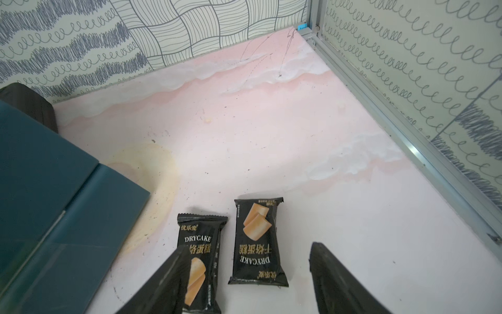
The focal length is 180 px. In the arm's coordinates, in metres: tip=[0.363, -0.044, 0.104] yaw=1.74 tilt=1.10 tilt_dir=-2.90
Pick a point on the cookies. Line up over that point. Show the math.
Cookies: pixel (256, 242)
Where the gripper would land: (261, 269)
Error right in the picture ≈ -0.004 m
Error up in the picture ≈ 0.020 m
Picture right, in the arm's axes = (cos(yaw), sin(yaw)) = (cos(1.74), sin(1.74)) = (-0.168, 0.986)
Picture up, in the arm's axes = (-sin(yaw), cos(yaw)) = (-0.986, -0.168)
Move = error right × picture right + error up × picture up = -0.004 × (-0.168, 0.986) + 0.020 × (-0.986, -0.168) = (-0.019, -0.007) m
Target = tip + move = (0.363, -0.044) + (-0.019, -0.007) = (0.344, -0.051) m
Distance to move = √((-0.019)² + (-0.007)²) = 0.02025 m
Lined up before the move (within 0.02 m)? 0.02025 ≥ 0.02, so no
